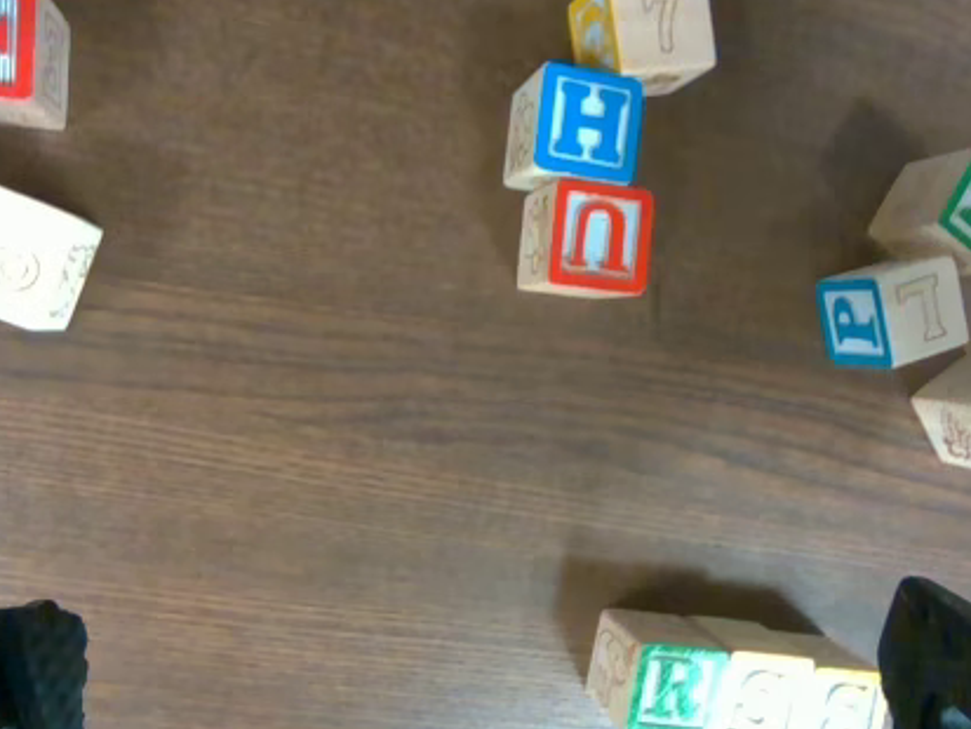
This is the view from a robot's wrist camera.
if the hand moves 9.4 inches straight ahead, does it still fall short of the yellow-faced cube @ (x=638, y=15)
nope

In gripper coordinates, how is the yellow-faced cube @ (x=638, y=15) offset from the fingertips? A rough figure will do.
right by 0.05 meters; up by 0.07 meters; forward by 0.17 meters

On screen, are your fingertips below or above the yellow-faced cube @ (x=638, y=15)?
below

